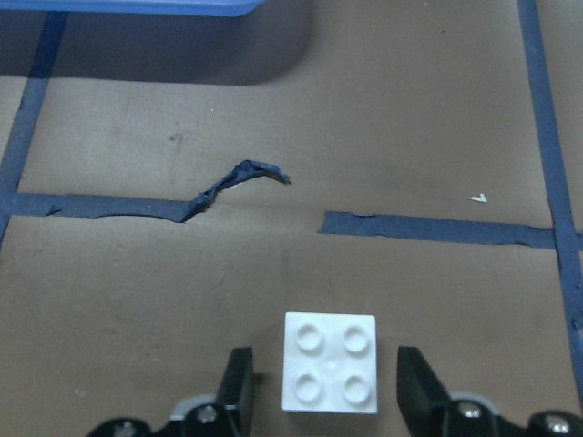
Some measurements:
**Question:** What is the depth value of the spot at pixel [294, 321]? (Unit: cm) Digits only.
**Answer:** 14.6

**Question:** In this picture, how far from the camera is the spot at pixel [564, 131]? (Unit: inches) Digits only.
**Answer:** 7.8

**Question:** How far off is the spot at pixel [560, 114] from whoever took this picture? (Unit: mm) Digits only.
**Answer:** 202

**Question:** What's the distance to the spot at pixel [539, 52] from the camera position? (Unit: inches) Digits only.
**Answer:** 8.4

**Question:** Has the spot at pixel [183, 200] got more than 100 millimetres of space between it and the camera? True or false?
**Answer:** True.

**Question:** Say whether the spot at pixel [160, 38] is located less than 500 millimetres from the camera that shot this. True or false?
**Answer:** True.

